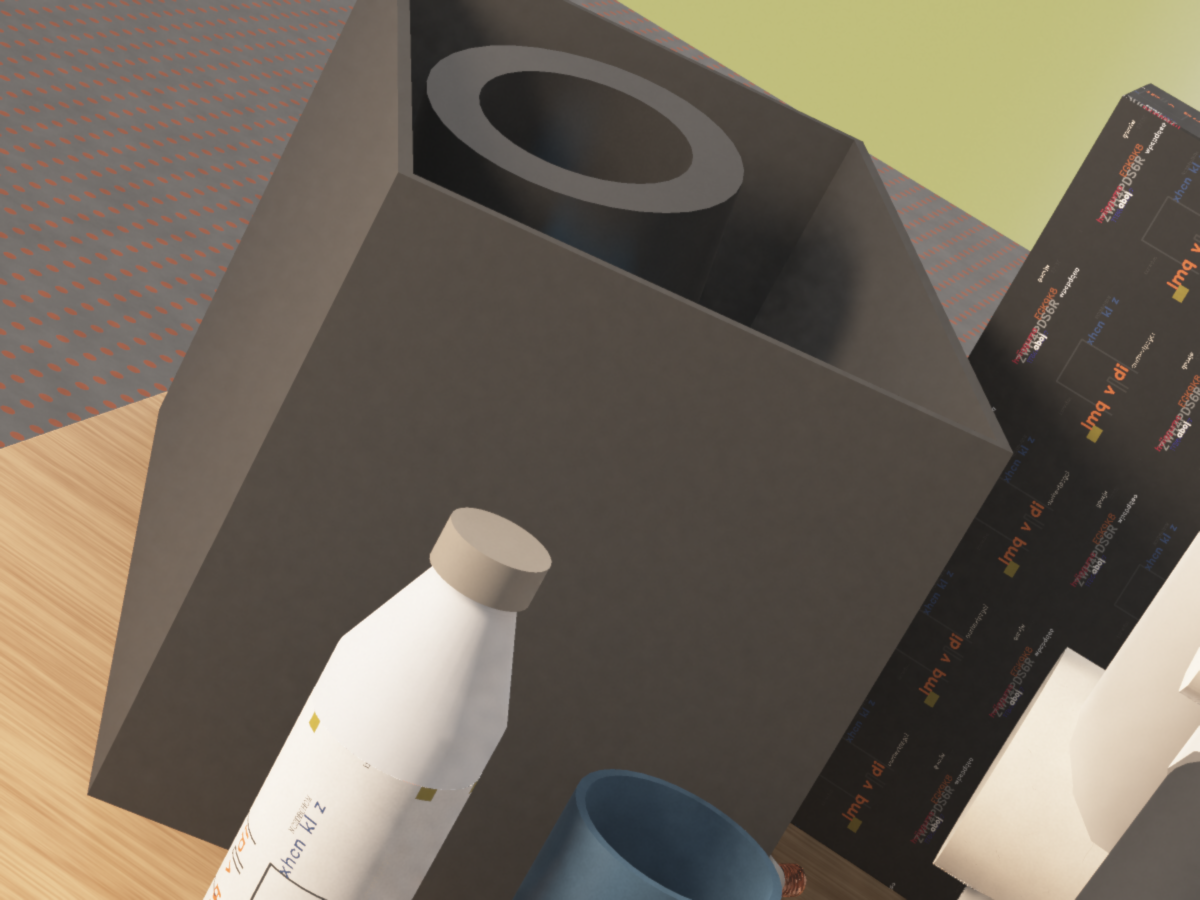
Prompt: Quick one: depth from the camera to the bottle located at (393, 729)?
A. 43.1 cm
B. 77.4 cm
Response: B. 77.4 cm

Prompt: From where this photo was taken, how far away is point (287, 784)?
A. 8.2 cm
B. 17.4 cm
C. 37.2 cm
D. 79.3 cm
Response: D. 79.3 cm

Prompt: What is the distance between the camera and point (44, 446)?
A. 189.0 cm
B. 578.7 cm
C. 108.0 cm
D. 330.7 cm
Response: C. 108.0 cm

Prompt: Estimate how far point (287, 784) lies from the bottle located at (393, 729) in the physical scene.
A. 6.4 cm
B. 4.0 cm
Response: B. 4.0 cm

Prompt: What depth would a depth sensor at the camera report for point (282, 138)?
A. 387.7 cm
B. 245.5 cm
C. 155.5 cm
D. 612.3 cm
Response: A. 387.7 cm

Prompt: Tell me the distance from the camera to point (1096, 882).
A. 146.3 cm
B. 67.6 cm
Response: B. 67.6 cm

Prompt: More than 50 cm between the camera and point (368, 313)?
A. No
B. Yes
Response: B. Yes

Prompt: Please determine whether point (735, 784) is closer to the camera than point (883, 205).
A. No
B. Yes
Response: B. Yes

